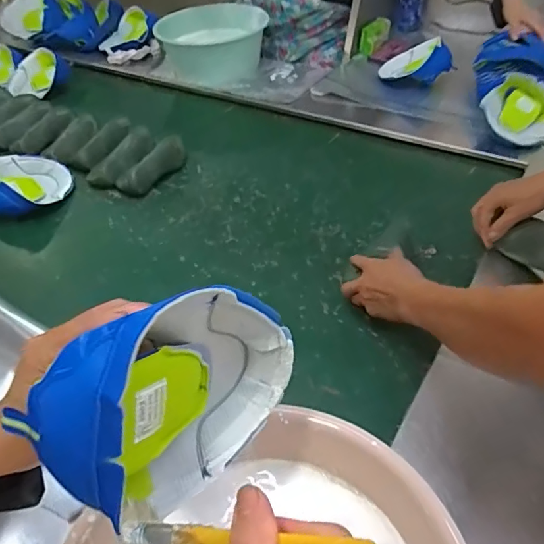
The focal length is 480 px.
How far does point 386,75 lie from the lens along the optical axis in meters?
1.251

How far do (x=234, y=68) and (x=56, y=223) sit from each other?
2.372 ft

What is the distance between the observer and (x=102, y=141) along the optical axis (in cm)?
107.6

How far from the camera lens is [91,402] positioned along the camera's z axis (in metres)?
0.249

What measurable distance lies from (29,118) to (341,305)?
0.930 m

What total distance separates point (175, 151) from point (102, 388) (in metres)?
0.872

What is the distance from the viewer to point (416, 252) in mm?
823

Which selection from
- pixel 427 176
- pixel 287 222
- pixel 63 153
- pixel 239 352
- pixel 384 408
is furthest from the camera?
pixel 63 153

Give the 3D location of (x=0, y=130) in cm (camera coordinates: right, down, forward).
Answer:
(-66.4, -34.7, 118.7)

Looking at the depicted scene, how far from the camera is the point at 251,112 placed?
127.8 centimetres

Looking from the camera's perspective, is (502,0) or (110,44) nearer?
(502,0)

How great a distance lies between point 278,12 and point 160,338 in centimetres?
140.4

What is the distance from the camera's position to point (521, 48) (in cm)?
109.4

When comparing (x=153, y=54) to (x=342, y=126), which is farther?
(x=153, y=54)

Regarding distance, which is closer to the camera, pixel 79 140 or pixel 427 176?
pixel 427 176

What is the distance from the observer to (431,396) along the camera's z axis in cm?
60.1

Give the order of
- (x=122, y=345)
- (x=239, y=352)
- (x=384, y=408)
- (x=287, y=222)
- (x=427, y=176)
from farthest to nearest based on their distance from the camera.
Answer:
1. (x=427, y=176)
2. (x=287, y=222)
3. (x=384, y=408)
4. (x=239, y=352)
5. (x=122, y=345)

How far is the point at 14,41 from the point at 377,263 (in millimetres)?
1670

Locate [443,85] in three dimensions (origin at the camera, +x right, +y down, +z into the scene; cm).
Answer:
(41.9, -45.4, 118.4)

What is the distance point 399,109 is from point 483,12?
491 millimetres

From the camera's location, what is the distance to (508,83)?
3.366ft

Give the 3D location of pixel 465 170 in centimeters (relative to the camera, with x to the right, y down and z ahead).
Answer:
(40.1, -21.0, 100.7)

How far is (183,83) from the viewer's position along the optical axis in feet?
4.531
